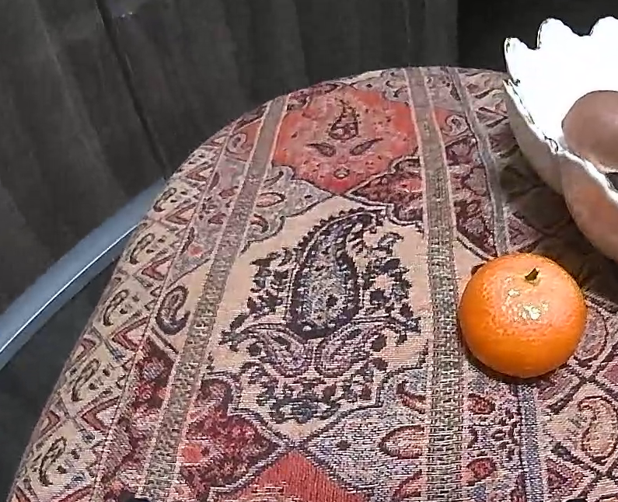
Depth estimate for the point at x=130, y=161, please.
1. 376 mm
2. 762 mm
1. 376 mm

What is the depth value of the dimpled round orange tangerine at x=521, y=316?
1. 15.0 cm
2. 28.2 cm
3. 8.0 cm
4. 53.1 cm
1. 15.0 cm

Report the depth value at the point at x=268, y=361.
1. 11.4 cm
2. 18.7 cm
2. 18.7 cm

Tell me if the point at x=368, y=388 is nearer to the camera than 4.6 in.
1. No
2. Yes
1. No

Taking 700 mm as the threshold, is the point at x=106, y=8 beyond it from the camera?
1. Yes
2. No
2. No

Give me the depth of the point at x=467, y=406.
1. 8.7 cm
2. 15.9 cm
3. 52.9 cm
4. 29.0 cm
2. 15.9 cm

